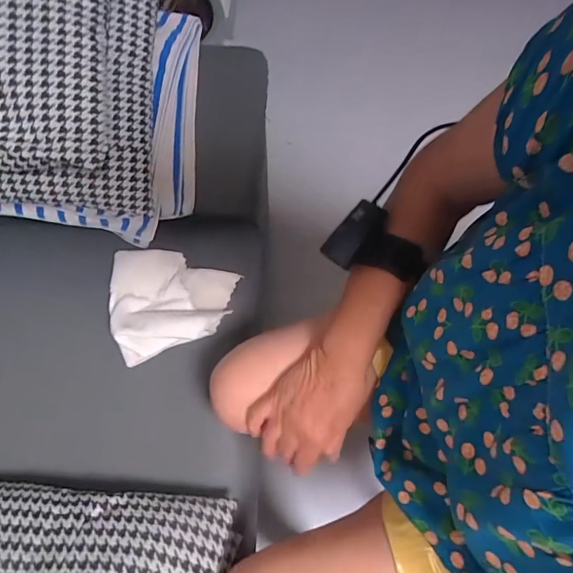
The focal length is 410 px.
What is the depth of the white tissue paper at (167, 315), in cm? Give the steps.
Edge pixels: (110, 278), (242, 278)
Physical size ~ 18.7 cm
Size in pixels = 242 - 110 = 132 px
Depth = focal length * physical size / size in pixels = 410 * 18.7 / 132 = 58.1 cm
